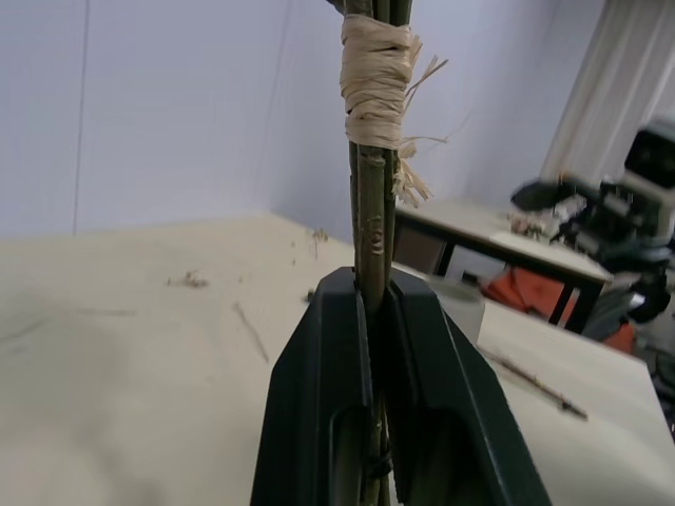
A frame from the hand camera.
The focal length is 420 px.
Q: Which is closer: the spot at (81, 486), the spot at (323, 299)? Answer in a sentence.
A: Comparing the spot at (81, 486) with the spot at (323, 299), the nearer to the camera is the spot at (323, 299).
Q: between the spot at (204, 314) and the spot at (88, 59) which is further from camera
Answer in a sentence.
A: Of the pair the spot at (204, 314) and the spot at (88, 59), the one farther out is the spot at (88, 59).
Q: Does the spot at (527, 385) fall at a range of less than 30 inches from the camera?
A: yes
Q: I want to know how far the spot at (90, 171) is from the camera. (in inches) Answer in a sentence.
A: The spot at (90, 171) lies at roughly 23.6 inches from the camera.
